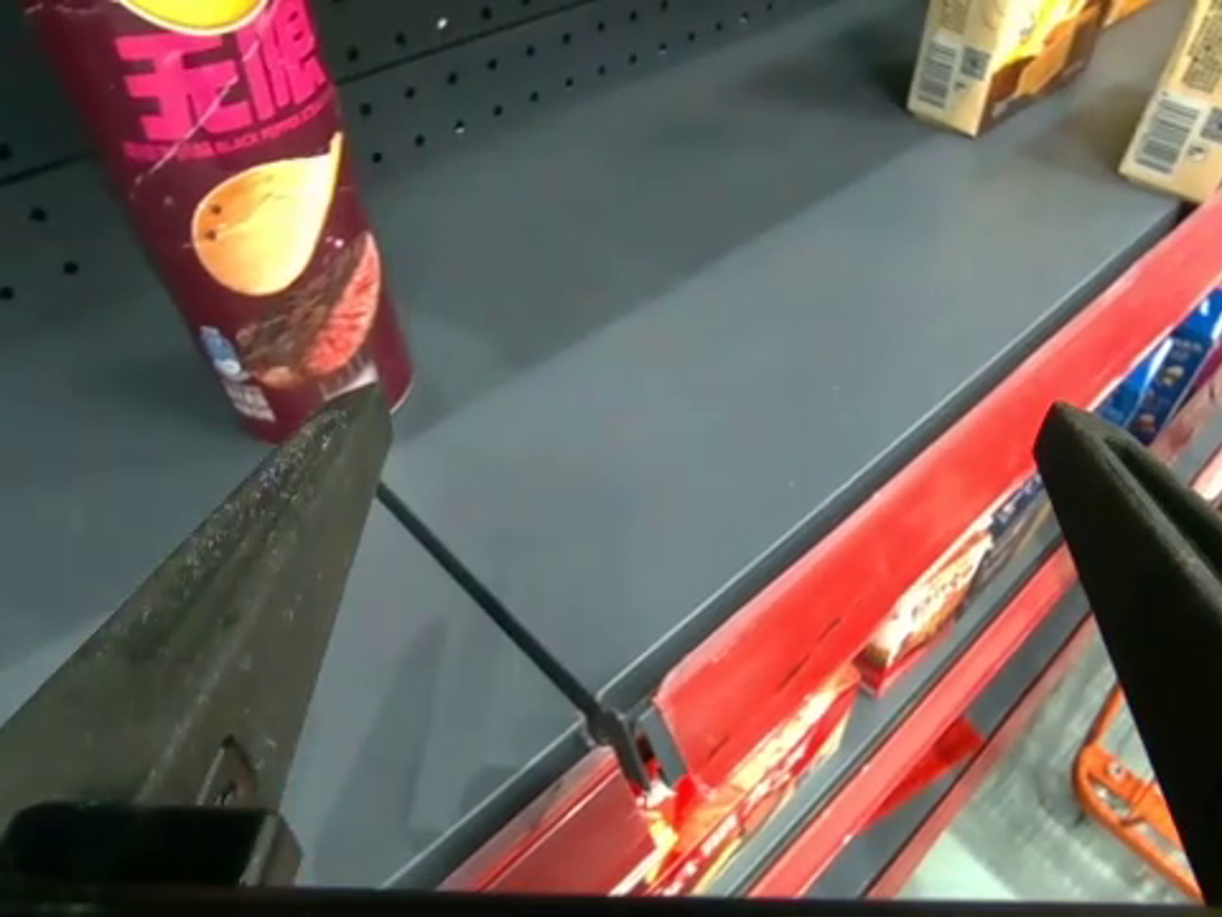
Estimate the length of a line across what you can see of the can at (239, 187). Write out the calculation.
Physical span ~ 6.4 cm
Opposite edges: (140, 238), (344, 135)
Span in the image = sqrt((344 - 140)**2 + (238 - 135)**2) = 229 px
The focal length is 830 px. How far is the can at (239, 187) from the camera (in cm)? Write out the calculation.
Depth = focal length * physical span / span in the image = 830 * 6.4 / 229 = 23.2 cm
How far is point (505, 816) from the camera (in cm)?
20.8
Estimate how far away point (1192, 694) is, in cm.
8.7
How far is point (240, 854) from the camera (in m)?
0.064
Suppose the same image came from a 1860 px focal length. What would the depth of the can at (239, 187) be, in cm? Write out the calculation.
Depth = focal length * physical span / span in the image = 1860 * 6.4 / 229 = 52.0 cm
